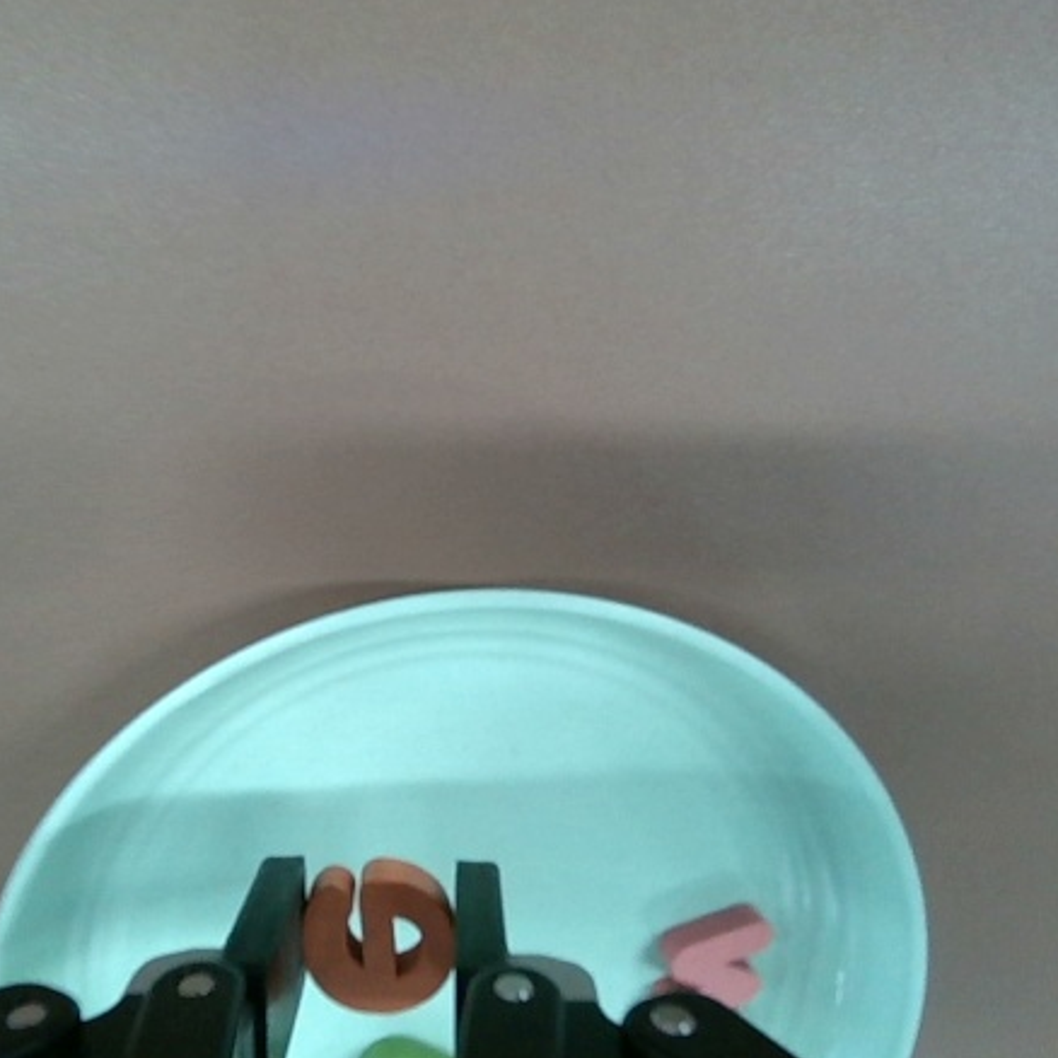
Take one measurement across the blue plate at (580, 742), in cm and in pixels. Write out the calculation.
Actual size ~ 17.1 cm
Edges: (81, 773), (915, 877)
Size in pixels = sqrt((915 - 81)**2 + (877 - 773)**2) = 840 px
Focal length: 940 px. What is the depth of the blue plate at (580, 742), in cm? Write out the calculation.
Distance from the camera = focal length * actual size / size in pixels = 940 * 17.1 / 840 = 19.1 cm
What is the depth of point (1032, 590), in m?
0.21
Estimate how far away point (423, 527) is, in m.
0.19
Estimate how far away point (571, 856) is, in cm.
21.0
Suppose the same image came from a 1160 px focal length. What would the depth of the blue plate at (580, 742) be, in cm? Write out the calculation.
Distance from the camera = focal length * actual size / size in pixels = 1160 * 17.1 / 840 = 23.6 cm
